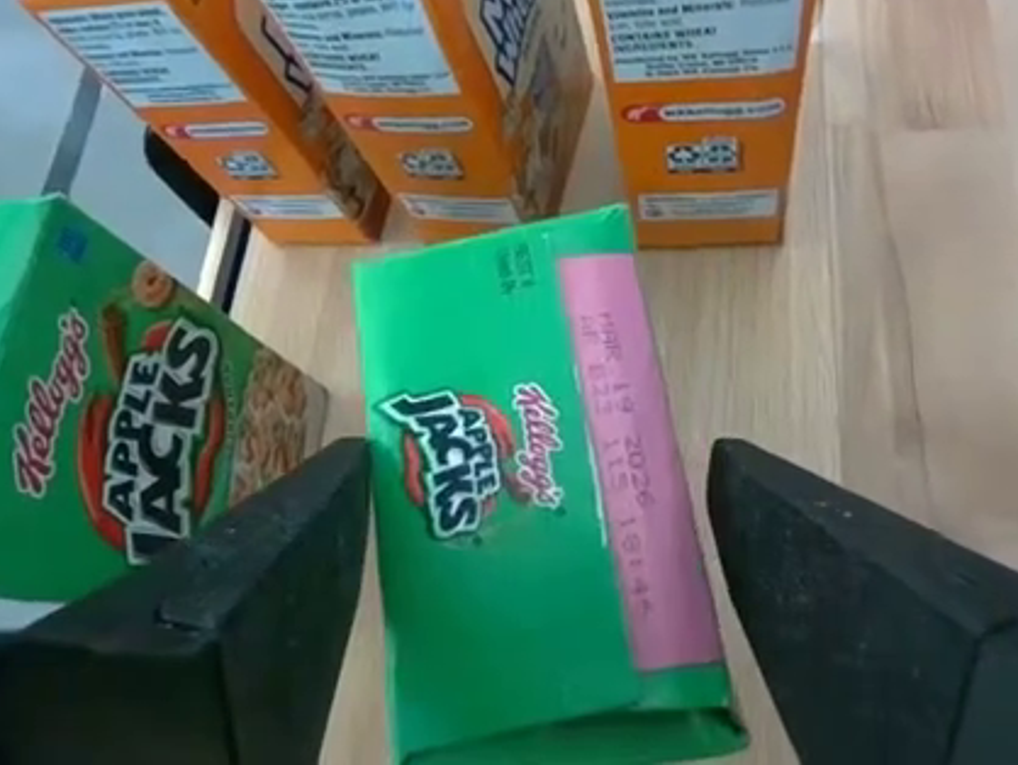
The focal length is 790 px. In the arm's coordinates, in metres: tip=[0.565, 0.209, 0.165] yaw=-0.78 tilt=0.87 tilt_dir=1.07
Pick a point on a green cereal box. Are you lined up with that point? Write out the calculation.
Green cereal box: at (537, 500)
Going straight down, the gripper lands at: (542, 471)
Error right in the picture ≈ 0.001 m
Error up in the picture ≈ -0.006 m
Picture right, in the arm's axes = (cos(yaw), sin(yaw)) = (cos(-0.78), sin(-0.78)) = (0.711, -0.703)
Picture up, in the arm's axes = (-sin(yaw), cos(yaw)) = (0.703, 0.711)
Move = error right * picture right + error up * picture up = 0.001 * (0.711, -0.703) + (-0.006) * (0.703, 0.711) = (-0.004, -0.005) m
Target = tip + move = (0.565, 0.209) + (-0.004, -0.005) = (0.561, 0.204) m
Length of the move = sqrt((-0.004)^2 + (-0.005)^2) = 0.006 m
Lined up (within 0.02 m)? 0.006 < 0.02, so yes
